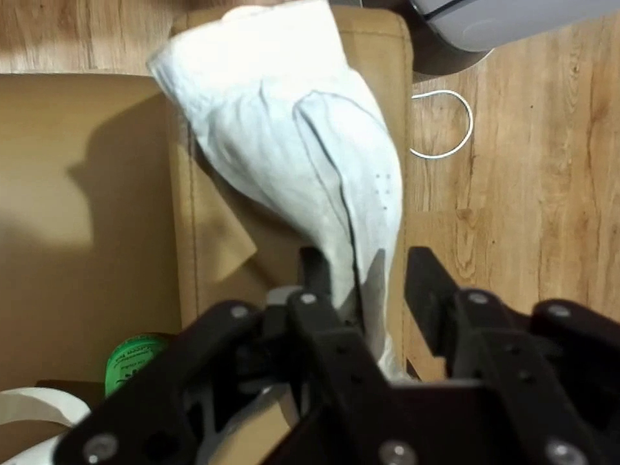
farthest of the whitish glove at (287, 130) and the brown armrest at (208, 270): The brown armrest
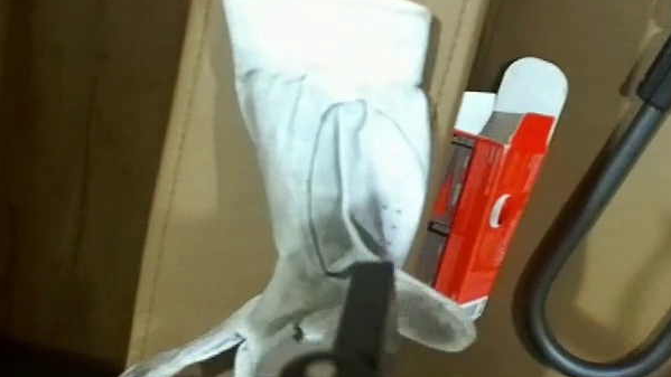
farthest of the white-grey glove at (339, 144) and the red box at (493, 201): The red box
